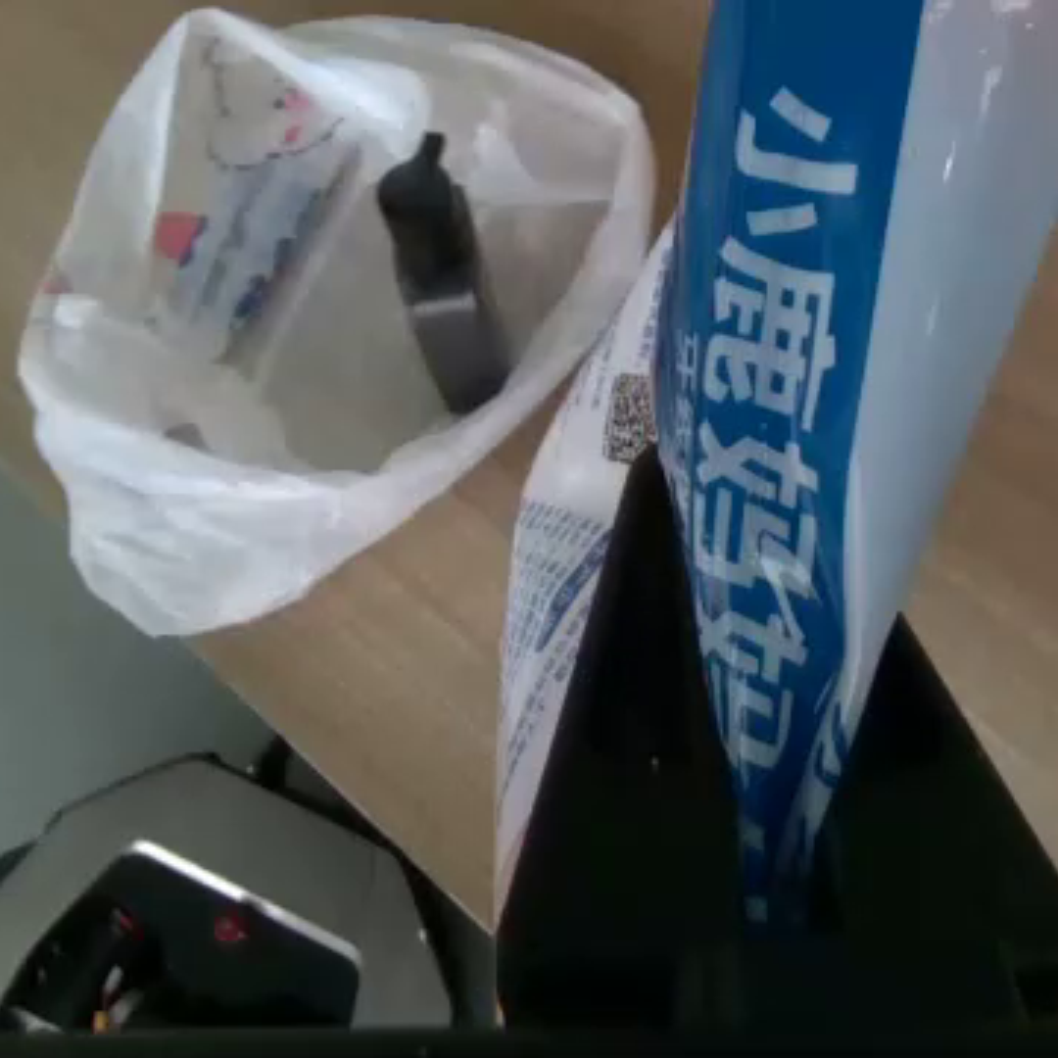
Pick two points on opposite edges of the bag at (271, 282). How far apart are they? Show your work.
Actual span ≈ 24.5 cm
Endpoints: (91, 156), (498, 441)
Span in pixels = √((498 - 91)² + (441 - 156)²) = 497 px
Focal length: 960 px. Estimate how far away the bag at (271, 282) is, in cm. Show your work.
Distance from the camera = focal length · actual span / span in pixels = 960 · 24.5 / 497 = 47.3 cm
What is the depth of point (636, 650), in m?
0.084
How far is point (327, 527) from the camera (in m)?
0.435
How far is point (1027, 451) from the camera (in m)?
0.489
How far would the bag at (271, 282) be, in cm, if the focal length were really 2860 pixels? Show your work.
Distance from the camera = focal length · actual span / span in pixels = 2860 · 24.5 / 497 = 141.0 cm
